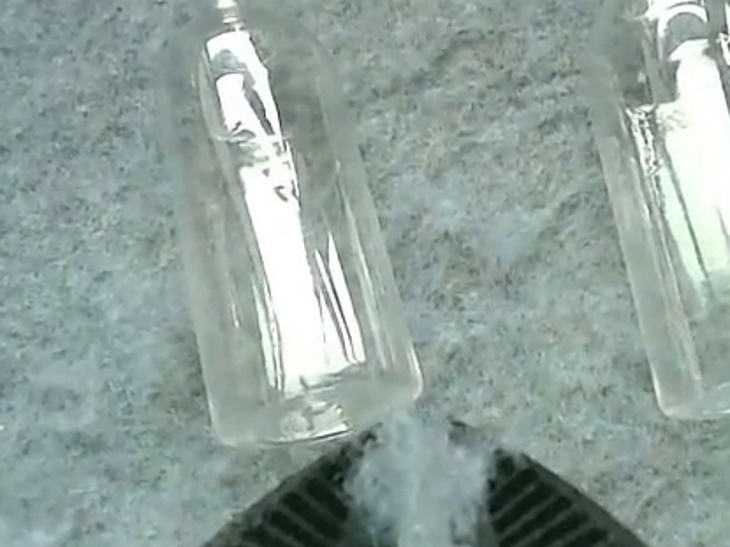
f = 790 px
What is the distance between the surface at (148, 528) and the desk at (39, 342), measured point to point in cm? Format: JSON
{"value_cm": 5.3}

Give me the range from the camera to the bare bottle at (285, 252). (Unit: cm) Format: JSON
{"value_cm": 16.2}

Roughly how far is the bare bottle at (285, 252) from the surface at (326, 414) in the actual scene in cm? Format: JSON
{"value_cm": 3.4}

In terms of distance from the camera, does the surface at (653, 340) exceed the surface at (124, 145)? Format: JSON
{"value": false}

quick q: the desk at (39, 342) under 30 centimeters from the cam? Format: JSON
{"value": true}

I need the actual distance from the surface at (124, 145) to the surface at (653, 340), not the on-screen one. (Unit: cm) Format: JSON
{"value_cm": 13.9}

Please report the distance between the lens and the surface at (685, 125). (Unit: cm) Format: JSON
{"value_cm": 16.1}

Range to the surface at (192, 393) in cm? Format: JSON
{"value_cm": 18.4}

